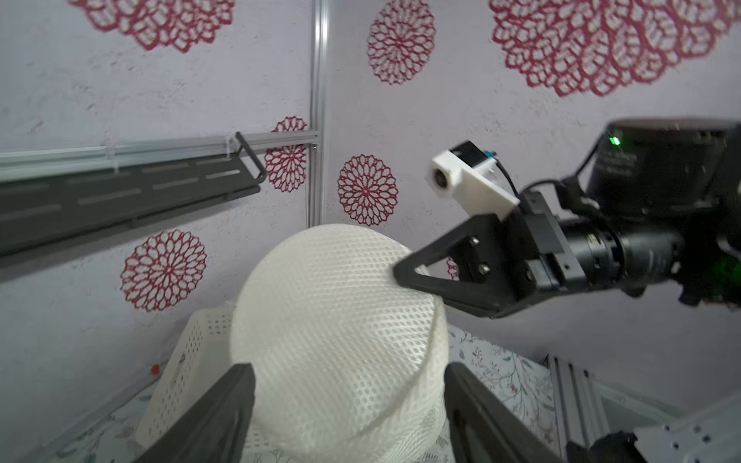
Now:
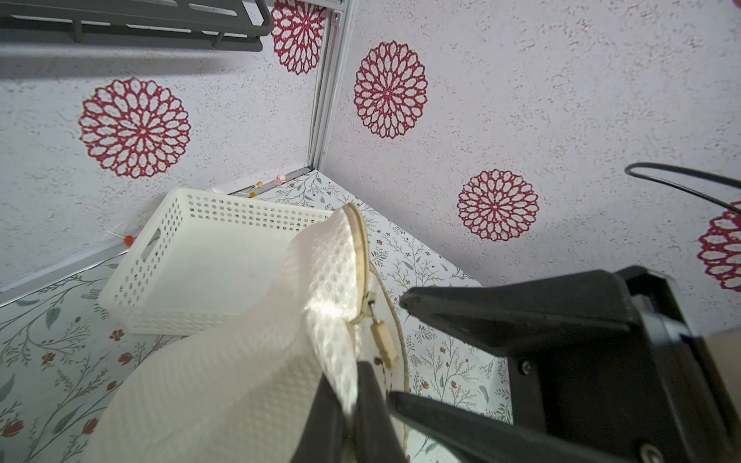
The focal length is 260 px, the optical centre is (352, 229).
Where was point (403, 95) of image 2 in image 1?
[378, 191]
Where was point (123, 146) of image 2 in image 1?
[153, 286]
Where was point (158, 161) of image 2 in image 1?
[180, 290]
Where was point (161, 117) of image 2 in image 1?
[183, 254]
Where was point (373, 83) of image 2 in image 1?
[352, 186]
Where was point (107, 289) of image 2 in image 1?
[143, 424]
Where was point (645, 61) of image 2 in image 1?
[550, 142]
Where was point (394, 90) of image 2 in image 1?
[370, 188]
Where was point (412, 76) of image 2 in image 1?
[382, 176]
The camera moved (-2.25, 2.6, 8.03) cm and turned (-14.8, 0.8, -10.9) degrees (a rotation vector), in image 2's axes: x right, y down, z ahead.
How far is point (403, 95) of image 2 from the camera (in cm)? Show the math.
In image 1: (378, 191)
Lens distortion: small, but non-square pixels can throw off triangulation
Estimated depth ~ 64.0 cm
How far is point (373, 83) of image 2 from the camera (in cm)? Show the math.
In image 1: (352, 186)
Lens distortion: small, but non-square pixels can throw off triangulation
Estimated depth ~ 67.2 cm
